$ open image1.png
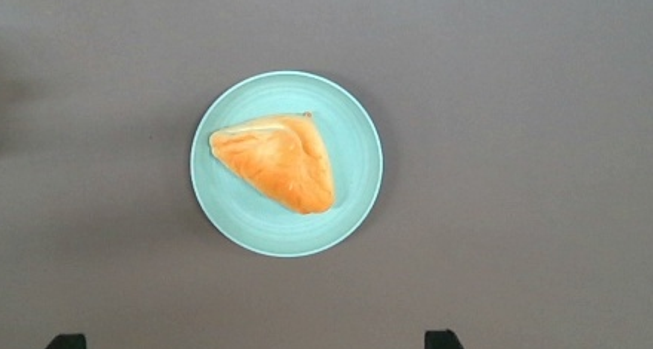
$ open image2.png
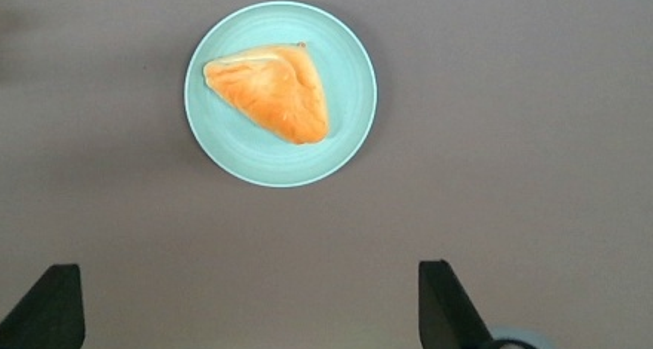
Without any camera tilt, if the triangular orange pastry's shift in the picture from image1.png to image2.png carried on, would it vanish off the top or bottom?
Top
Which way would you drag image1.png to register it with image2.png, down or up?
Up
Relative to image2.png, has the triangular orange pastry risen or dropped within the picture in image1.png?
Dropped
